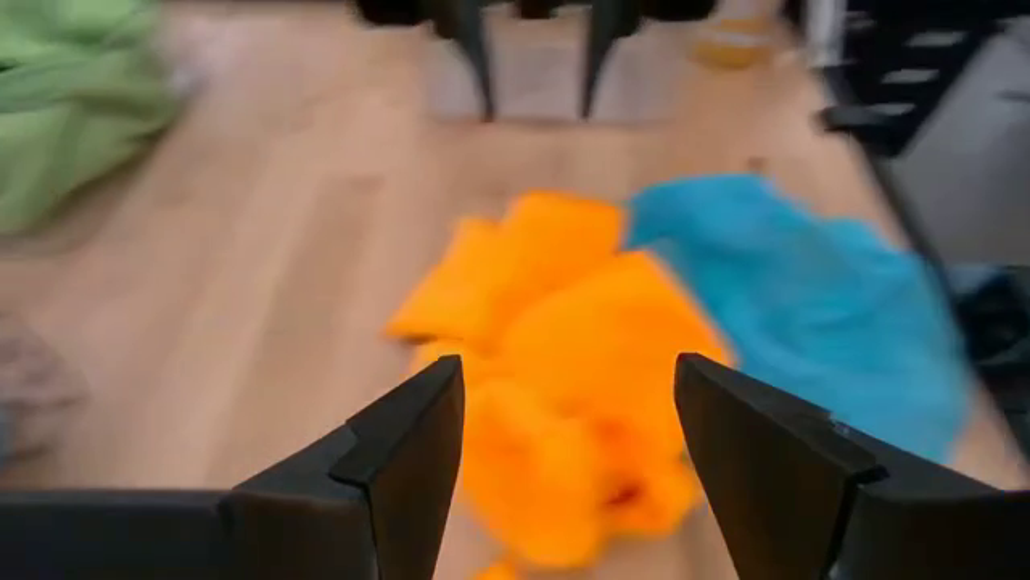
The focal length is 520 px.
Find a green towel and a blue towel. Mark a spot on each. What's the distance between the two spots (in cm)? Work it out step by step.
Green towel: at (87, 99), depth ≈ 37.6 cm
Blue towel: at (824, 305), depth ≈ 29.0 cm
Gap across the image ≈ 50.8 cm
Depth gap = 37.6 − 29.0 = 8.6 cm
Total distance = √(gap across the image² + depth gap²) = √(50.8² + 8.6²) = 51.5 cm
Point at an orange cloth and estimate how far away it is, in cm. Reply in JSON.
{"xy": [564, 314], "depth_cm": 25.8}
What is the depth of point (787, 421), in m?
0.073
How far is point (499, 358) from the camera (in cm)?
25.7
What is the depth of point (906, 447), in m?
0.267
